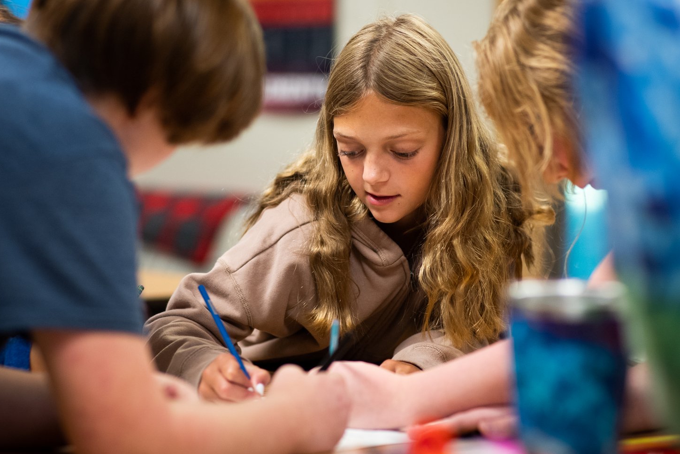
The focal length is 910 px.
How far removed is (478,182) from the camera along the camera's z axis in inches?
57.8

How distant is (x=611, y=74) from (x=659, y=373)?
19 cm

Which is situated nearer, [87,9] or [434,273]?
[87,9]

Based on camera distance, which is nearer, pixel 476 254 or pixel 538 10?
pixel 538 10

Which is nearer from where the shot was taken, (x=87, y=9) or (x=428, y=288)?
(x=87, y=9)

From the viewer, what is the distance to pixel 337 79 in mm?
1465

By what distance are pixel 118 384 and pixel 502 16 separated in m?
0.70

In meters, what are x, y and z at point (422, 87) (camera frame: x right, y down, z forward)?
(0.13, -0.22, 1.42)

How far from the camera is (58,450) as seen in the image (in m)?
0.87

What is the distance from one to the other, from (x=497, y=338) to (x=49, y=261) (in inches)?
35.0

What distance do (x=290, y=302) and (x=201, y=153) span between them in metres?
3.17

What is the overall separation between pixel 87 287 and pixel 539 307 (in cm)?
33

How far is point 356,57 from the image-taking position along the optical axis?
57.3 inches

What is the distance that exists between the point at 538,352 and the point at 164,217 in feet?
12.2

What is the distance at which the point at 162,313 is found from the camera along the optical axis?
1369mm

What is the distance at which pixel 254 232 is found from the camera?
1448 mm

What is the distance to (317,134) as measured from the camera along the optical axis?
5.03 ft

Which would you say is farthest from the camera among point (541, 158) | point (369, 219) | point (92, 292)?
point (369, 219)

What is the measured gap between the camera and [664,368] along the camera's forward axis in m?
0.56

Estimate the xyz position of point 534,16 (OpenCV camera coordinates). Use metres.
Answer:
(0.23, -0.25, 1.08)

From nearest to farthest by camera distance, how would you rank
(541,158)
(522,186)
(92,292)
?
(92,292) < (541,158) < (522,186)

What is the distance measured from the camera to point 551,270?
7.65 feet

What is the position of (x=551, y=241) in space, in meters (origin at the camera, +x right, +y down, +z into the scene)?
(0.68, 0.05, 2.95)
